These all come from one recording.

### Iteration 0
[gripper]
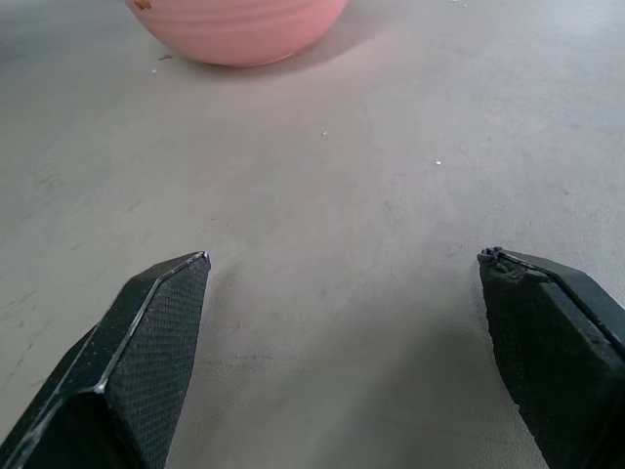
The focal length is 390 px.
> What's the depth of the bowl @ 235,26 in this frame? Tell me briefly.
That's 172 millimeters.
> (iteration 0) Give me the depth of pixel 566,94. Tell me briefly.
Approximately 163 millimeters.

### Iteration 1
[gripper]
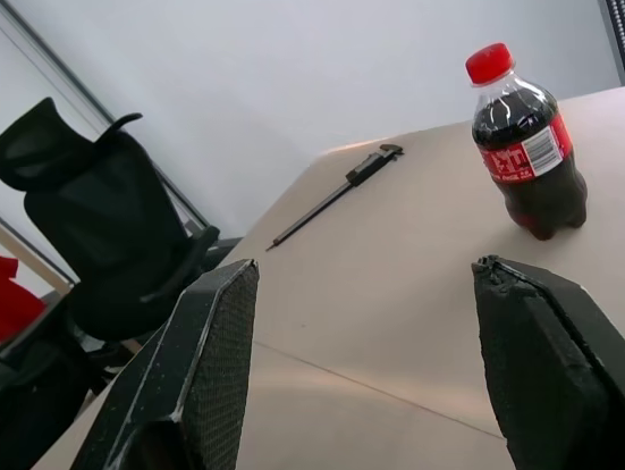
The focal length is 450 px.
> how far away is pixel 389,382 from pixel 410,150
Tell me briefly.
Approximately 379 millimeters.
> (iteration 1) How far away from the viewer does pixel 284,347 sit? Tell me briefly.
That's 453 millimeters.
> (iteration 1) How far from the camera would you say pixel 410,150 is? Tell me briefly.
About 633 millimeters from the camera.
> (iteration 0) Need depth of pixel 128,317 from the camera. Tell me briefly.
Its depth is about 65 millimeters.
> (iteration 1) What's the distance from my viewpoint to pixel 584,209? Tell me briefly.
I'd estimate 332 millimeters.
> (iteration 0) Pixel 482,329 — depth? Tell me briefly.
Its depth is about 98 millimeters.
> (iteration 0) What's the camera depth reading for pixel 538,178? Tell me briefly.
The depth is 131 millimeters.
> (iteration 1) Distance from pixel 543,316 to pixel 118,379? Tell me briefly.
About 64 millimeters.
